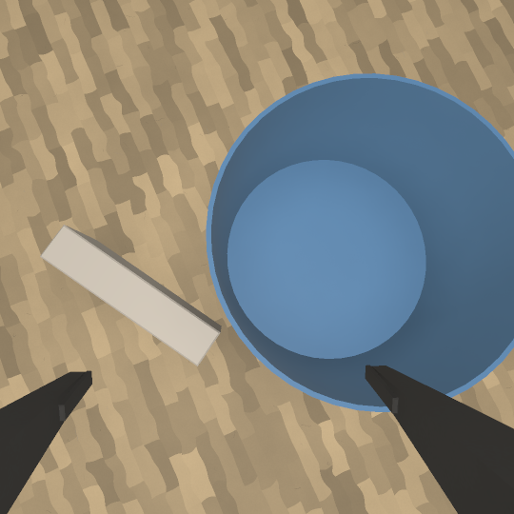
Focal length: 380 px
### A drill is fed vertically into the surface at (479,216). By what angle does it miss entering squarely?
86 deg

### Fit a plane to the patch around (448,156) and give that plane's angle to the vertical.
3 deg

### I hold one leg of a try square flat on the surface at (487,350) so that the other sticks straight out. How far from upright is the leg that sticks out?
89 deg

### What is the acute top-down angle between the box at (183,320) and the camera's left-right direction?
34 deg

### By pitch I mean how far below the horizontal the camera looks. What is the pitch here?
82 deg

